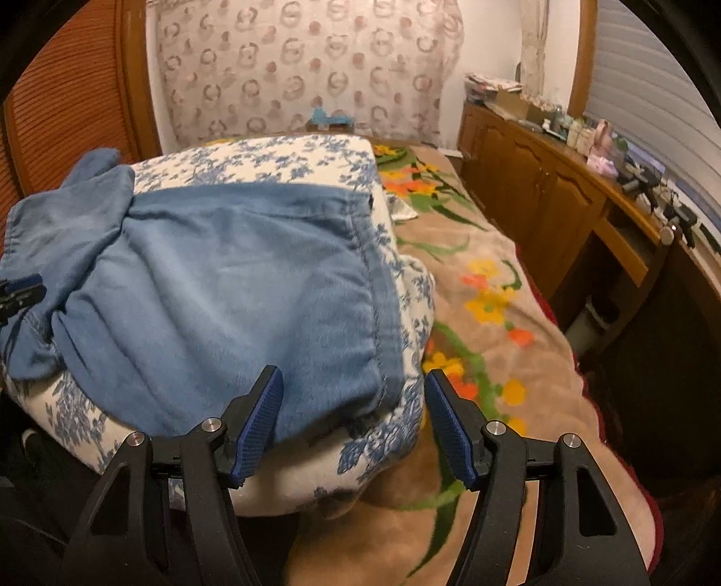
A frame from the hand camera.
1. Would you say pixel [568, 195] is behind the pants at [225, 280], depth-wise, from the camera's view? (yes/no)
yes
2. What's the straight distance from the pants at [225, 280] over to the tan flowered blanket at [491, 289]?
approximately 521 mm
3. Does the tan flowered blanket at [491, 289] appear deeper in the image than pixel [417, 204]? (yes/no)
no
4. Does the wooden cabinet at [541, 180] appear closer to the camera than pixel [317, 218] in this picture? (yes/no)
no
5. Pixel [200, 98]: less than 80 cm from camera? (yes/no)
no
